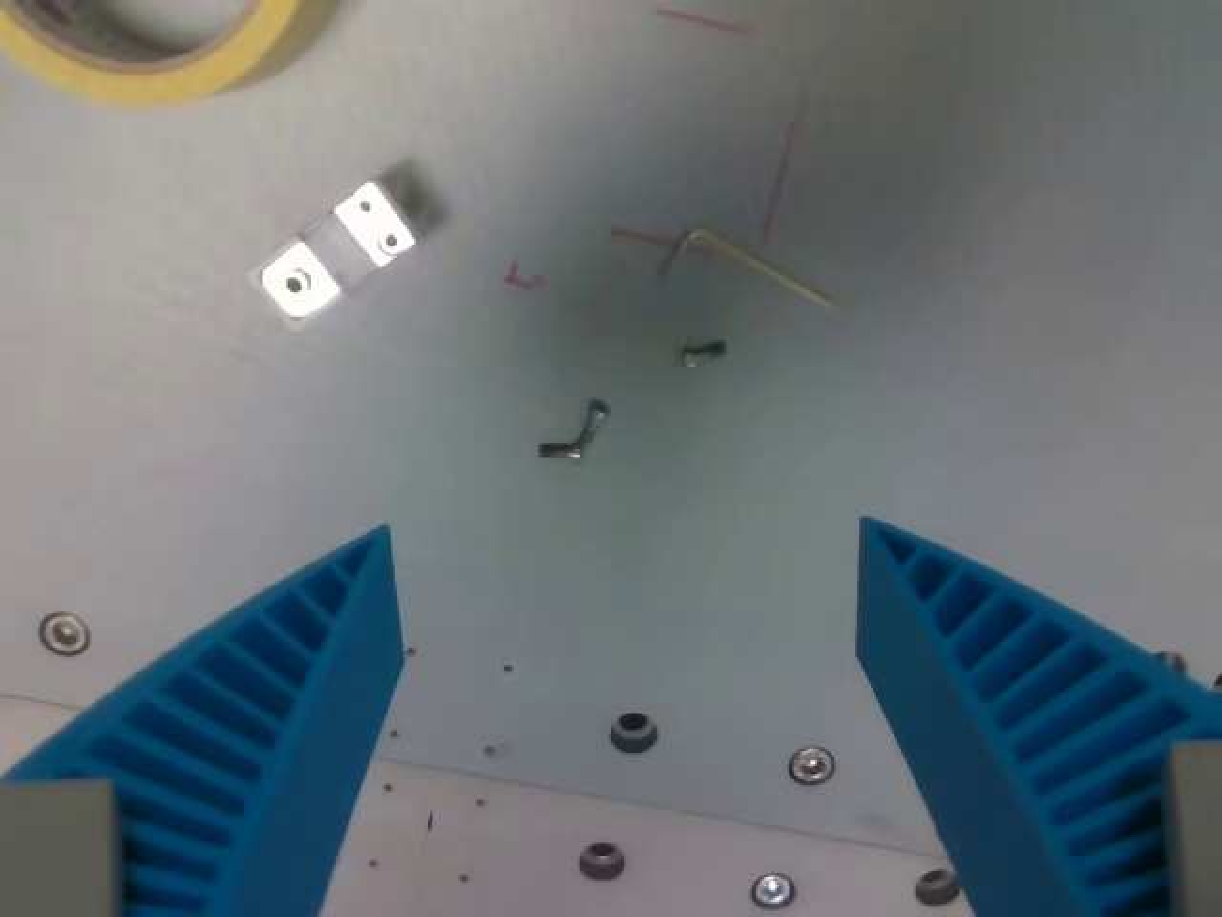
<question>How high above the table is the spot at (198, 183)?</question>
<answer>0.0 cm.</answer>
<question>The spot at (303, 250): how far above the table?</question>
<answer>2.3 cm.</answer>
